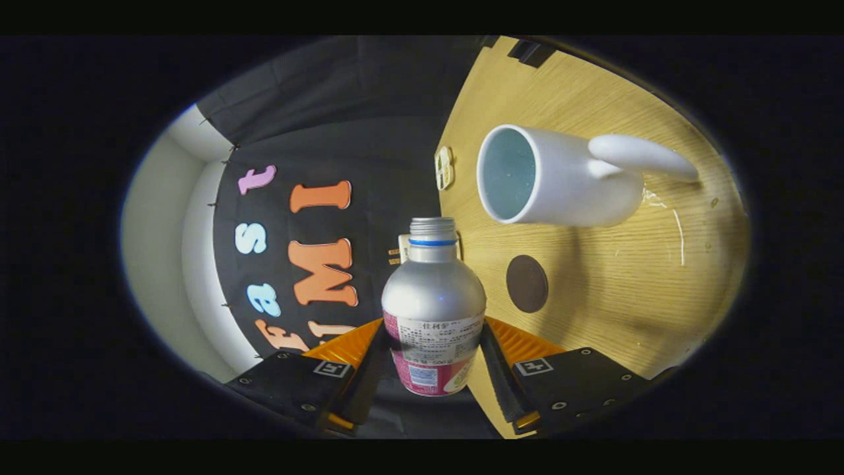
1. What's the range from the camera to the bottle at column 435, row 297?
I'd say 0.106 meters.
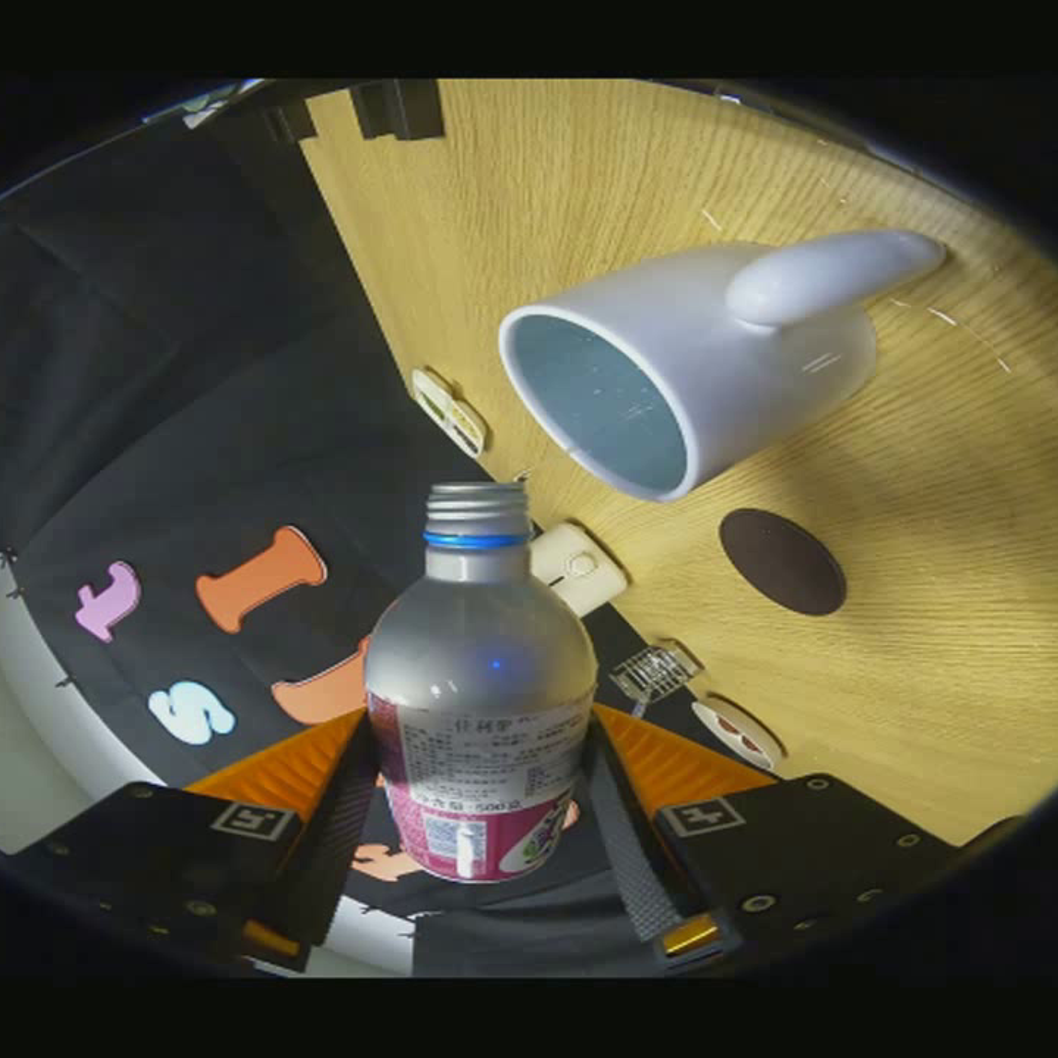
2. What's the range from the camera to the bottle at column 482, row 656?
I'd say 0.106 meters.
